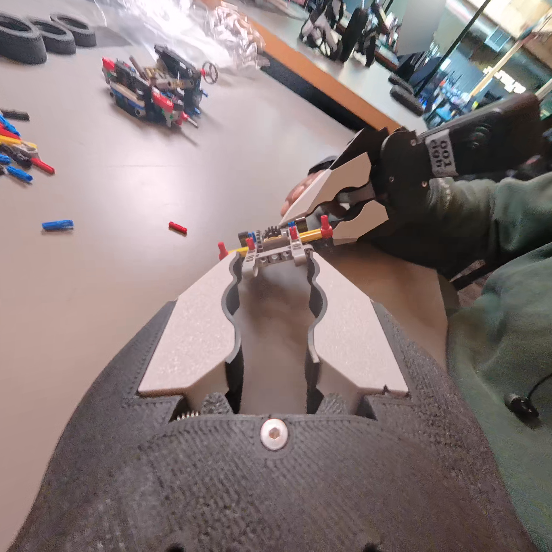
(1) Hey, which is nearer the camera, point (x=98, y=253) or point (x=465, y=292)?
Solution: Point (x=98, y=253)
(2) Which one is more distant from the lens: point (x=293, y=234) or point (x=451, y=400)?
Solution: Point (x=293, y=234)
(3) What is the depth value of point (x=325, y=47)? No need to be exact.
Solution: 0.63 metres
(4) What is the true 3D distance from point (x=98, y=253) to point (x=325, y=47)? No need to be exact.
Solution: 0.81 metres
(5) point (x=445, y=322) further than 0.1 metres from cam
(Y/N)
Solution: Y
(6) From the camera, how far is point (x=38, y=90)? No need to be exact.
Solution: 0.22 metres
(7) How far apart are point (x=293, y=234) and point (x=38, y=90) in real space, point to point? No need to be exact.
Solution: 0.29 metres
